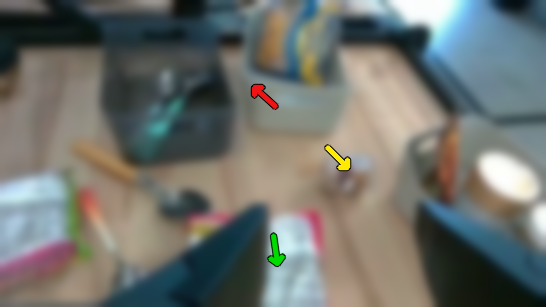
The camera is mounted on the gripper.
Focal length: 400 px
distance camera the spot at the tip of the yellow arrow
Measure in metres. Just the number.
0.435
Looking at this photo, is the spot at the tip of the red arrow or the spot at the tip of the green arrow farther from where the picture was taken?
spot at the tip of the red arrow
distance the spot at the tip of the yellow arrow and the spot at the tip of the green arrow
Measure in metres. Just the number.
0.142
